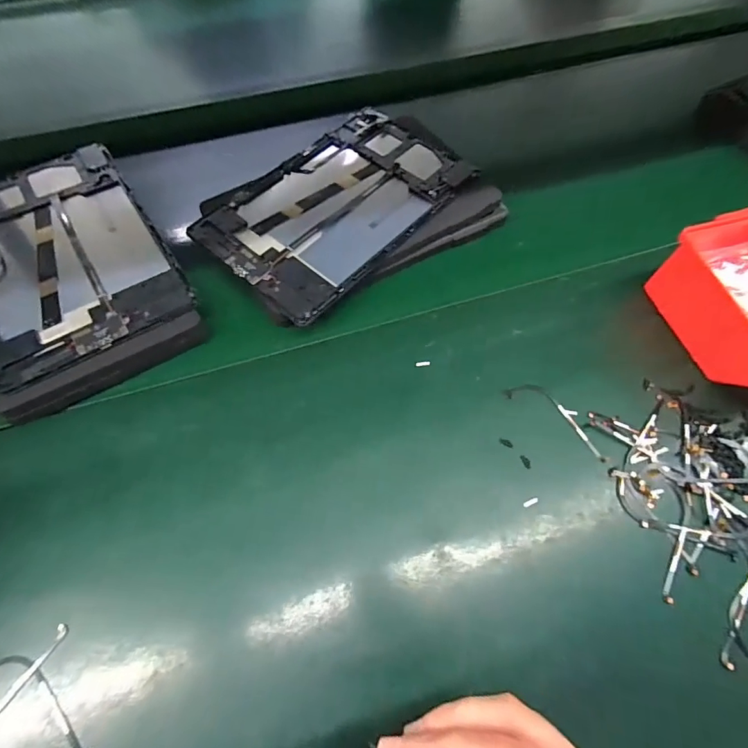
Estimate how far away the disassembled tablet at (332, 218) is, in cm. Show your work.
Edges: (242, 279), (416, 119)
Real span ≈ 22.0 cm
Span in the image = √((416 - 242)² + (279 - 119)²) = 236 px
Focal length ≈ 440 px
Distance from the camera = focal length · real span / span in the image = 440 · 22.0 / 236 = 41.0 cm
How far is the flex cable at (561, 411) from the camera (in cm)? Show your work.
Edges: (504, 390), (607, 460)
Real span ≈ 9.6 cm
Span in the image = √((607 - 504)² + (460 - 390)²) = 125 px
Distance from the camera = focal length · real span / span in the image = 440 · 9.6 / 125 = 33.8 cm
